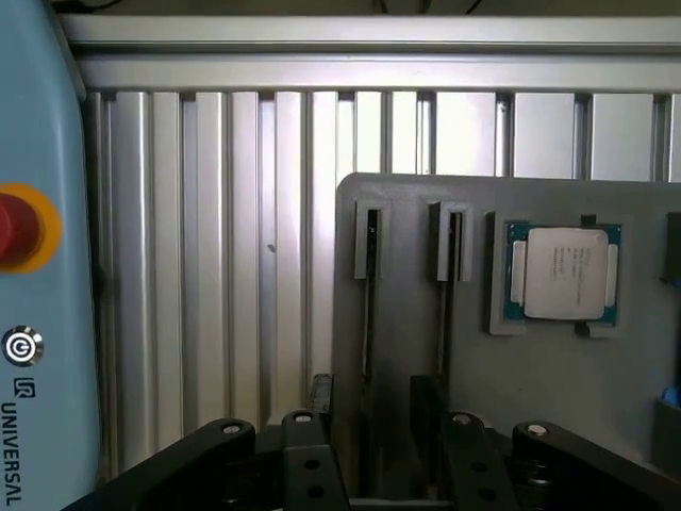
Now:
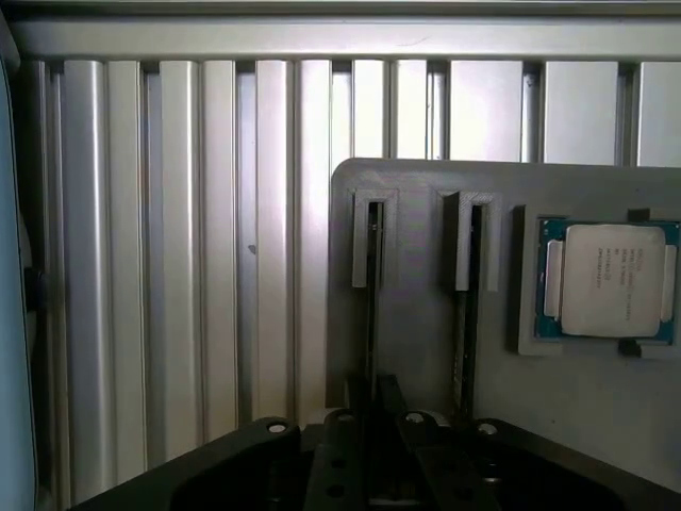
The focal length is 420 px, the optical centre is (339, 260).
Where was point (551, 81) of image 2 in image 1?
[520, 109]
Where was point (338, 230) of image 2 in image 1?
[343, 232]
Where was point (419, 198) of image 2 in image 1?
[410, 206]
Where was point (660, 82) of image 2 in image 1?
[608, 110]
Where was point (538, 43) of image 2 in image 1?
[509, 77]
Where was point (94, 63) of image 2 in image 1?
[141, 94]
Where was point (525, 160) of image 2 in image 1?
[498, 172]
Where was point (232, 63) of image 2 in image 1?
[255, 94]
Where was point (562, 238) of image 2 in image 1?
[525, 239]
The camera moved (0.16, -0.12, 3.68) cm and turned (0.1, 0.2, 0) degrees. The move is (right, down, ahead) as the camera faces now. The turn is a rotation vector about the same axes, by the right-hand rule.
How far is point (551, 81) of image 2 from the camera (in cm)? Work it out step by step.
In image 1: (520, 109)
Lens distortion: small
Corrected for the turn = (520, 109) rotated by (-0.1, -0.2, 0) degrees = (518, 110)
Shift in x = 518 - 551 = -33 px
Pixels from centre = 518 - 339 = 179 px
Depth = (focal length · move right - pixels from centre · move ahead) / shift = (420 · 0.16 - 179 · 3.68) / (-33) = (67.2 - 658.72) / (-33) = -591.52 / (-33) = 17.9 cm
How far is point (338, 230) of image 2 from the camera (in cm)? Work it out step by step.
In image 1: (343, 232)
Lens distortion: small
Corrected for the turn = (343, 232) rotated by (-0.1, -0.2, 0) degrees = (342, 233)
Shift in x = 342 - 338 = 4 px, too small to triangulate
Estimated depth ≈ 17.0 cm
